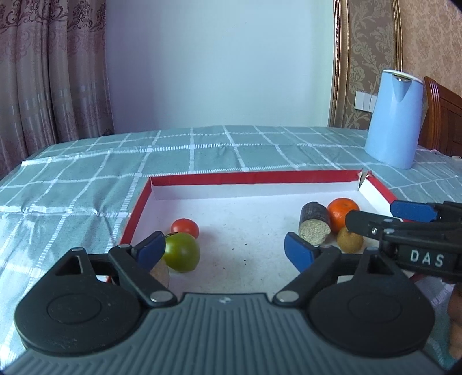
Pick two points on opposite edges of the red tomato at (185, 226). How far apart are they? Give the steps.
True size ≈ 2.7 cm
Edge pixels: (172, 223), (199, 230)
Size in pixels = √((199 − 172)² + (230 − 223)²) = 28 px
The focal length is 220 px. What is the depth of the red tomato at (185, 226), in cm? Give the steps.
Distance = focal length × true size / size in pixels = 220 × 2.7 / 28 = 21.2 cm
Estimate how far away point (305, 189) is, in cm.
28.7
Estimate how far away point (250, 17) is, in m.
0.818
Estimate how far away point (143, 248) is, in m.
0.108
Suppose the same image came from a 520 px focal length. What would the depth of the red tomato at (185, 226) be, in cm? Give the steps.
Distance = focal length × true size / size in pixels = 520 × 2.7 / 28 = 50.1 cm
